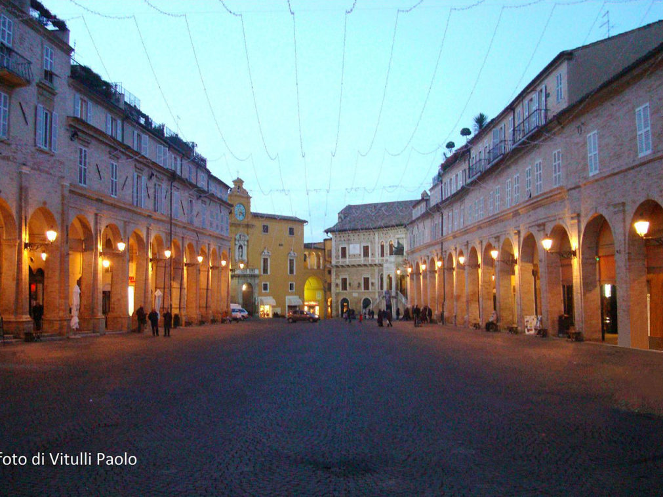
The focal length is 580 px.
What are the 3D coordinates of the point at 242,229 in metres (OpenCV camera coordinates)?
(-12.11, -2.62, 78.73)

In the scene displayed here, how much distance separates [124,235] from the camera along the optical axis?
115 ft

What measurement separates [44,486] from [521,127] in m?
30.7

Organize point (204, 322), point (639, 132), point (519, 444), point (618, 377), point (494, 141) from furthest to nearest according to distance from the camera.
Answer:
1. point (204, 322)
2. point (494, 141)
3. point (639, 132)
4. point (618, 377)
5. point (519, 444)

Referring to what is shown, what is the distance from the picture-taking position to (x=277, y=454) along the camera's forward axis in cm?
730

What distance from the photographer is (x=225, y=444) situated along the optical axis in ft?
25.4

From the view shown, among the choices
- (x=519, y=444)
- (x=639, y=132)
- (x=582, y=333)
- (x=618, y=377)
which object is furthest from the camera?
(x=582, y=333)

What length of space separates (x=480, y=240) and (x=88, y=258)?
81.6ft

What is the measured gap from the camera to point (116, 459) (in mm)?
6992

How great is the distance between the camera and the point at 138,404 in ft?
34.7

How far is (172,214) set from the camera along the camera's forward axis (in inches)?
1730

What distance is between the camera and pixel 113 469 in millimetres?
6660

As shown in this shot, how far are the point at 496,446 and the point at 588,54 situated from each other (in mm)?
23345

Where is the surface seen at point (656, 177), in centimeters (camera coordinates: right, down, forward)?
(1063, -233, 1899)

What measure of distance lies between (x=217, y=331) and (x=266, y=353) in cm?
1706

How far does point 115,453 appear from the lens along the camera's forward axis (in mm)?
7277

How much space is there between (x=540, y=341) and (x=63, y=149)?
24114 millimetres

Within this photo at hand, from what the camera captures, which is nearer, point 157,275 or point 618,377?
point 618,377

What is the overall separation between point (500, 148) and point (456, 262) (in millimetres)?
13518

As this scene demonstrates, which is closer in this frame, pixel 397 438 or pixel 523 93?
pixel 397 438

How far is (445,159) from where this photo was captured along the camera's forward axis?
54737 millimetres

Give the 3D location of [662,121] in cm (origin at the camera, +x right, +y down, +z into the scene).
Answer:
(1056, -405, 1855)

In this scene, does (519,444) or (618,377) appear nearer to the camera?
(519,444)
